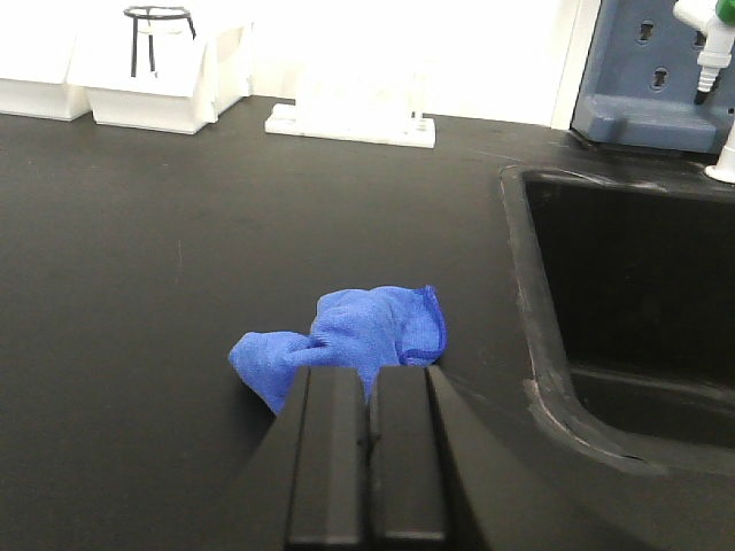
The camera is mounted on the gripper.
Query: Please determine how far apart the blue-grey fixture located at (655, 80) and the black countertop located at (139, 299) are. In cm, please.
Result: 71.6 cm.
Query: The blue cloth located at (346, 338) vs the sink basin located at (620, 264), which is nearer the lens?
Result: The blue cloth.
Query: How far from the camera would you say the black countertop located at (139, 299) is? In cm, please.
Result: 40.0 cm.
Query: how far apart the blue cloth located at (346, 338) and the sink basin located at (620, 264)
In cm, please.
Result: 51.8 cm.
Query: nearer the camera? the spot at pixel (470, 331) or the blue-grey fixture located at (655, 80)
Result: The spot at pixel (470, 331).
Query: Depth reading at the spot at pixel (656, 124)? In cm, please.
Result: 71.9 cm.
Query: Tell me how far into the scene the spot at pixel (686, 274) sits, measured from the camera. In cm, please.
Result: 68.9 cm.
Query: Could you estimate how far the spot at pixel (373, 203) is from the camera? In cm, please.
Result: 56.4 cm.
